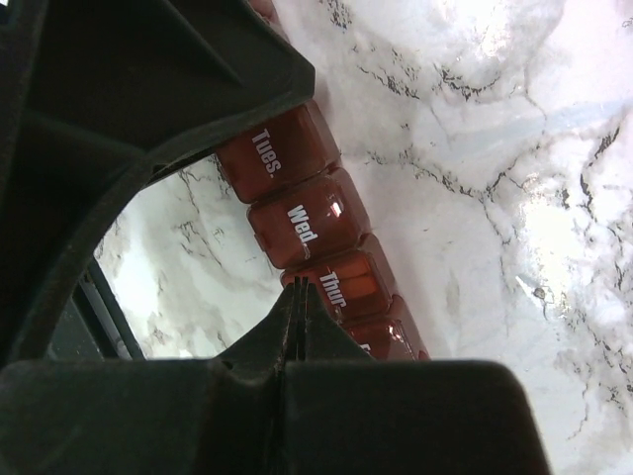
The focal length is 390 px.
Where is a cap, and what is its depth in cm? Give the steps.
Location: (313, 222)
Edge pixels: (260, 245), (360, 200)
Span in pixels = sqrt((360 - 260)**2 + (245 - 200)**2) = 110 px
True span ~ 4.2 cm
Distance from the camera = focal length * true span / span in pixels = 390 * 4.2 / 110 = 14.9 cm
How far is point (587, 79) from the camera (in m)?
0.121
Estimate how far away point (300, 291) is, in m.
0.134
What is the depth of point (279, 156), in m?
0.136
